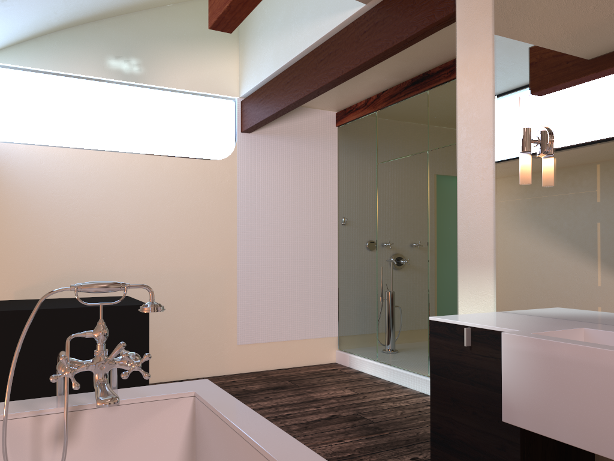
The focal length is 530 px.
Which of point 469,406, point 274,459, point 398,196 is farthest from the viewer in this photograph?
point 398,196

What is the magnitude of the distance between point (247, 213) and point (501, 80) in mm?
3031

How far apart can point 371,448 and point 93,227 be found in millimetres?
2748

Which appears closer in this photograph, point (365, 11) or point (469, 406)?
point (469, 406)

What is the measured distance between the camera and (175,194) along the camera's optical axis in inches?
180

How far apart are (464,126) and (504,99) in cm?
24

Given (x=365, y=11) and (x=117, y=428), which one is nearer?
(x=117, y=428)

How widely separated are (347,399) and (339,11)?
2.70 m

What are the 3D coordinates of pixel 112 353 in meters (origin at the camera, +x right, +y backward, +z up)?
(-0.51, -1.39, -0.27)

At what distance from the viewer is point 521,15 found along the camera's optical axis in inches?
82.9

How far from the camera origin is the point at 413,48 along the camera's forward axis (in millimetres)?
3749

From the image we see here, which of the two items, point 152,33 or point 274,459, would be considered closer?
point 274,459

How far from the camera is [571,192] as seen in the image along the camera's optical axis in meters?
1.88

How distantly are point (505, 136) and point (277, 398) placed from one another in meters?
2.65

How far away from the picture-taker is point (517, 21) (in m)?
2.12

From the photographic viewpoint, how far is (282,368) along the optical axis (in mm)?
5046

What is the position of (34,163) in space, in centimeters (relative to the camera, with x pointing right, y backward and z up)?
(-209, -407, 68)

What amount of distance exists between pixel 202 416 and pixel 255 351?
336cm

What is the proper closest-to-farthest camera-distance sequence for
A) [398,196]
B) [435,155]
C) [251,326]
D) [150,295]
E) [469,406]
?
[150,295], [469,406], [435,155], [398,196], [251,326]

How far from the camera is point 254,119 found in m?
4.59

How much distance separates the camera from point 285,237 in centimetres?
505

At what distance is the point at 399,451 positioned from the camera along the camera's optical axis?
2.95 metres

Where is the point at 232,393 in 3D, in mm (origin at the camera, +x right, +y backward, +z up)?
(-580, -4164, -1109)
